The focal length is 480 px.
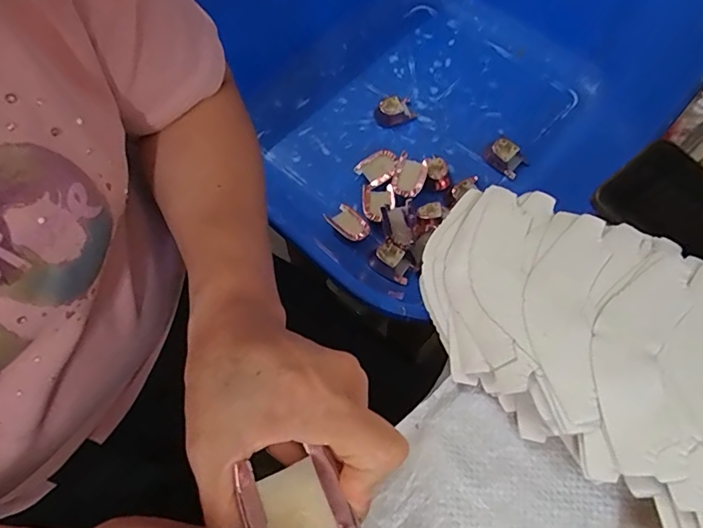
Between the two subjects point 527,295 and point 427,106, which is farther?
point 427,106

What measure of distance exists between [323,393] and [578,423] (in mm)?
136

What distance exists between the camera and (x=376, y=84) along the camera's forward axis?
0.702 metres

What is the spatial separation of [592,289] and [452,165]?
0.398 meters

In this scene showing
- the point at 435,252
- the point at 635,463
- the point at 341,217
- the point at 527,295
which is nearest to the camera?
the point at 635,463

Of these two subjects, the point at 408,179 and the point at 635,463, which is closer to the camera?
the point at 635,463

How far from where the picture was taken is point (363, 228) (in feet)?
1.904

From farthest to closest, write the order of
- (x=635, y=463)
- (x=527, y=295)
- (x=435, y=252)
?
(x=435, y=252)
(x=527, y=295)
(x=635, y=463)

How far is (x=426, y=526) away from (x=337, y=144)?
0.516 meters

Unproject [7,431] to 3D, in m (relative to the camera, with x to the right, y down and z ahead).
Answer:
(-0.173, 0.084, 0.242)

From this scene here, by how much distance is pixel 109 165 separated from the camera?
0.773ft

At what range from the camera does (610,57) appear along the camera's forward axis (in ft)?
2.810

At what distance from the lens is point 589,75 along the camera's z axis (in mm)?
677

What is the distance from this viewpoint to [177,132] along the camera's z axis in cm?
27.6

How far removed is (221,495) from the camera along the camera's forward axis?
0.189 meters

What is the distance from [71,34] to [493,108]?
578 mm

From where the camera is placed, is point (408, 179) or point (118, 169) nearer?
point (118, 169)

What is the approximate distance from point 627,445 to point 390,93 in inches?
22.63

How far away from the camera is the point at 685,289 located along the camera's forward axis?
25.9 cm

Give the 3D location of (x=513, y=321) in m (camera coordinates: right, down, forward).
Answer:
(0.089, 0.031, 0.264)

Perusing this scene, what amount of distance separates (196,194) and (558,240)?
21.0 centimetres

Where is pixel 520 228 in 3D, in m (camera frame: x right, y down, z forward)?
(0.104, -0.022, 0.297)

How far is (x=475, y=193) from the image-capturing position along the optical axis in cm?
32.5
